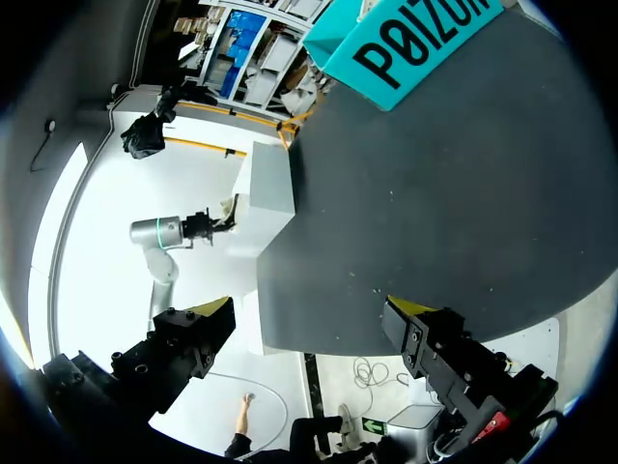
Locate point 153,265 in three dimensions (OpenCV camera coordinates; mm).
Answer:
(-491, 110, 485)

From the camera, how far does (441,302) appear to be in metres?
0.21

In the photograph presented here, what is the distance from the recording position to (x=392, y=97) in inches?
11.36

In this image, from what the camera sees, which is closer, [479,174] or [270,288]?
[479,174]

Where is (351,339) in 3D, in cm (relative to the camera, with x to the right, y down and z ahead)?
(7.4, 20.5, 33.7)

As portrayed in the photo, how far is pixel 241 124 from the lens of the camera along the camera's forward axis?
2.08 m

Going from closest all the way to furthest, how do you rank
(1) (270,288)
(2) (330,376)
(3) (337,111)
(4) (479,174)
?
1. (4) (479,174)
2. (3) (337,111)
3. (1) (270,288)
4. (2) (330,376)

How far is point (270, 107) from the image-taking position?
230.3 centimetres

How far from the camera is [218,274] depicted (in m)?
1.53

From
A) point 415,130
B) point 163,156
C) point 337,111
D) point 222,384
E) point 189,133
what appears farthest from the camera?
point 189,133

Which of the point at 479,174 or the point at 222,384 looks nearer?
the point at 479,174

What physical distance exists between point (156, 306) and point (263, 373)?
128.4cm

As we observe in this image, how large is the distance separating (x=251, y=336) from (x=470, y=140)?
62.18 inches

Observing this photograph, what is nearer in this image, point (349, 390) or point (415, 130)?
point (415, 130)

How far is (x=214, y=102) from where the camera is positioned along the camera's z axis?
1.66m

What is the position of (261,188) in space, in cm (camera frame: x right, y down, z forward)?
(-14.7, -11.9, 57.8)

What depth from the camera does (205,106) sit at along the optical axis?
1.67 m

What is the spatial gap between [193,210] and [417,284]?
1.83 metres

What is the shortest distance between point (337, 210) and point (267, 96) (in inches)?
86.62

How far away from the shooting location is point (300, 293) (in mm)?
515

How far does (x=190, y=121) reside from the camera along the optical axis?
1802mm

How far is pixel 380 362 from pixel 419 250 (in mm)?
1172

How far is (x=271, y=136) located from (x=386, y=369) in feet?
8.28
